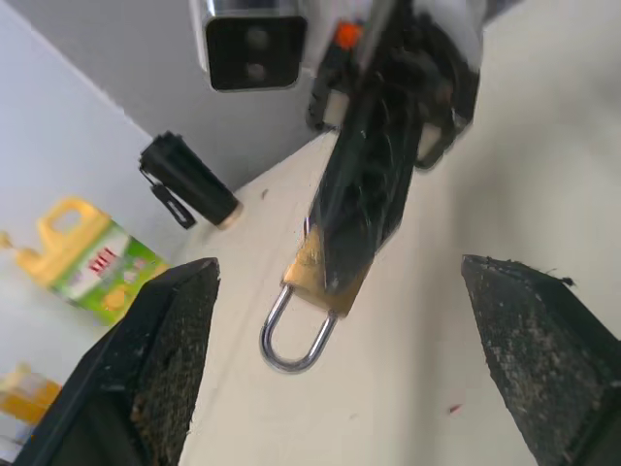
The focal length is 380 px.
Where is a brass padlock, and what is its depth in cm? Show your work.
Position in the image: (305, 279)
Edge pixels: (281, 290), (340, 317)
Size in pixels = √((340 − 281)² + (317 − 290)²) = 65 px
True size ≈ 2.0 cm
Distance from the camera = focal length × true size / size in pixels = 380 × 2.0 / 65 = 11.7 cm
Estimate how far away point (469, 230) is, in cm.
24.5
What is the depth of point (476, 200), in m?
0.26
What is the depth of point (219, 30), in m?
0.14
